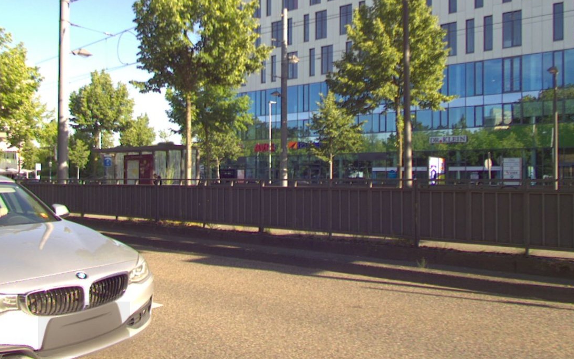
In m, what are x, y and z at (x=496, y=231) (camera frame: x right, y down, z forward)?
(2.69, 0.65, 7.22)

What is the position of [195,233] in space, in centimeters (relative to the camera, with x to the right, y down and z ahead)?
(-181, 103, 1019)

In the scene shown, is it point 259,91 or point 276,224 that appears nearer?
point 276,224

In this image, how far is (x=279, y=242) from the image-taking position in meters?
9.08

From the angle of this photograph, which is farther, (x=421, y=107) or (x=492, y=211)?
(x=421, y=107)

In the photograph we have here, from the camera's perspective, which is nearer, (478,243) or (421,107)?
(478,243)

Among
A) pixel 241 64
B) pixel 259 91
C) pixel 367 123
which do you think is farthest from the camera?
pixel 259 91

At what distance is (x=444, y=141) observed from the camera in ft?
147

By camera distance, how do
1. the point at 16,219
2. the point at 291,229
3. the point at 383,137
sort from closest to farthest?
the point at 16,219, the point at 291,229, the point at 383,137

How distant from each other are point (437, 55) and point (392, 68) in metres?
1.97

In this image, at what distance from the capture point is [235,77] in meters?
11.4

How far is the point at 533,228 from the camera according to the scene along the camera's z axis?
6.99 meters

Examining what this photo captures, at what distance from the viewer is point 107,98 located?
32.1 metres

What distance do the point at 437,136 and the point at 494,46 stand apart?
7929 millimetres

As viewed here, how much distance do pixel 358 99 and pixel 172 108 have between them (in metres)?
9.19

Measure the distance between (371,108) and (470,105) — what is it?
25127 millimetres

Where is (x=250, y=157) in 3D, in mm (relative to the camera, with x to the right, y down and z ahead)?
(-4052, -2315, 56755)

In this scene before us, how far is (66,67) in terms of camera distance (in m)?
14.6

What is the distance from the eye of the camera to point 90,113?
1226 inches

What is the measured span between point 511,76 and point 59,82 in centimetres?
3658

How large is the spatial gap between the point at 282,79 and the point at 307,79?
96.6ft

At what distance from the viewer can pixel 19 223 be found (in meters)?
4.92

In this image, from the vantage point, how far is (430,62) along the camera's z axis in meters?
20.1
